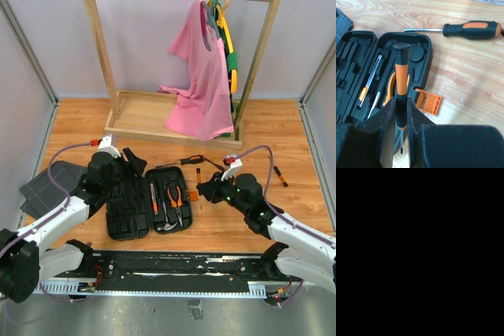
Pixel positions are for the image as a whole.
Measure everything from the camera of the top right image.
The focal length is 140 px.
distance from camera to the small screwdriver at (401, 80)?
A. 12.6 cm
B. 23.9 cm
A. 12.6 cm
What's the distance from my viewpoint to the spot at (431, 39)?
A. 7.7 cm
B. 15.2 cm
C. 30.1 cm
D. 3.9 cm
C. 30.1 cm
So is the spot at (423, 58) further from the camera than 50 cm, would you say?
A. Yes
B. No
B. No
What's the depth of the spot at (452, 85) in this frame?
A. 46.7 cm
B. 25.3 cm
C. 86.2 cm
D. 13.7 cm
B. 25.3 cm
Tell me which of the spot at (375, 116) and the spot at (420, 26) sits nearer to the lens.
A. the spot at (375, 116)
B. the spot at (420, 26)
A. the spot at (375, 116)
the camera and the spot at (377, 70) less than 47 cm apart?
A. No
B. Yes
B. Yes
How far away from the viewer does the spot at (339, 76) sit?
A. 34.3 cm
B. 19.9 cm
C. 11.6 cm
A. 34.3 cm
What's the 3D distance the spot at (431, 39) to the small screwdriver at (401, 80)?
A. 20.4 cm
B. 42.0 cm
A. 20.4 cm
